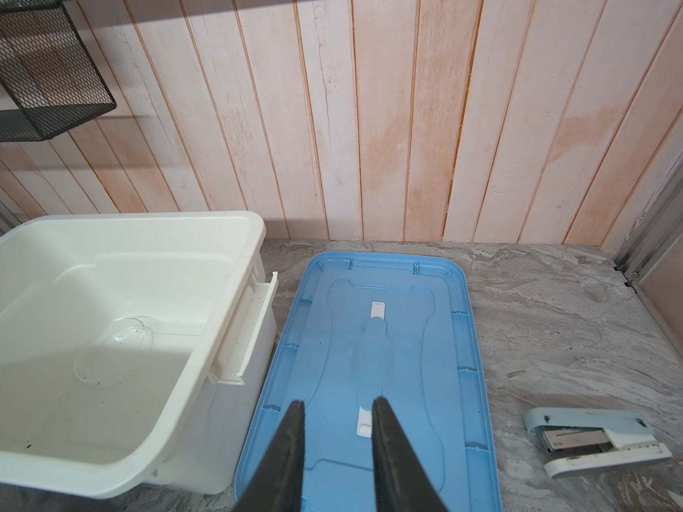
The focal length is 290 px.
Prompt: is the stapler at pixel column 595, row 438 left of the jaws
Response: No

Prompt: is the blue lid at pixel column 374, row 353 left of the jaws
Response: No

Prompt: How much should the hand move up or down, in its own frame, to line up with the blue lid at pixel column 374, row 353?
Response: 7.3 inches down

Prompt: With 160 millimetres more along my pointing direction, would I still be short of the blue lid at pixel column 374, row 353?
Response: Yes

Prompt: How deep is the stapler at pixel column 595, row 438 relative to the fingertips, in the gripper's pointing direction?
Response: Approx. 3.9 inches

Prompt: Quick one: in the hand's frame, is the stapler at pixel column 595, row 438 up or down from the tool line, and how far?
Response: 7.0 inches down

